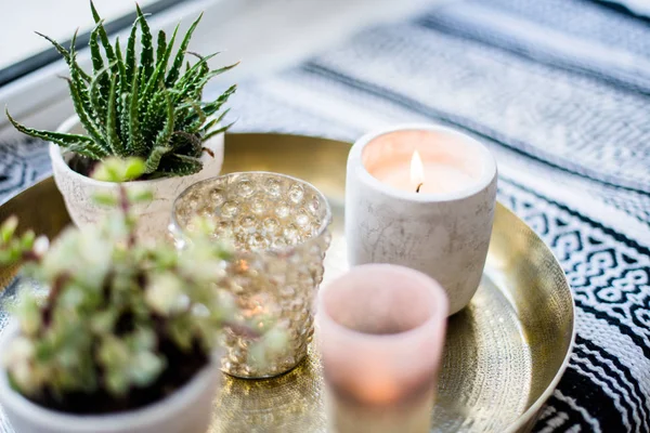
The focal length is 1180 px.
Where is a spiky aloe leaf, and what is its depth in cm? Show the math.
Position in the image: (62, 139)
Endpoints: (7, 117), (107, 154)
Span in the image = sqrt((107 - 7)^2 + (154 - 117)^2) = 107 px
Actual span: about 5.4 cm
Distance = focal length * actual span / span in the image = 1180 * 5.4 / 107 = 59.6 cm
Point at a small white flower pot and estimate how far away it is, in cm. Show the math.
Position in the image: (147, 211)
Endpoints: (56, 185), (217, 174)
Span in the image = sqrt((217 - 56)^2 + (185 - 174)^2) = 161 px
Actual span: about 8.0 cm
Distance = focal length * actual span / span in the image = 1180 * 8.0 / 161 = 58.6 cm
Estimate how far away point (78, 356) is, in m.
0.43
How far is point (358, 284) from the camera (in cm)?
50.4
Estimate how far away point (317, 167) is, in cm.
70.9
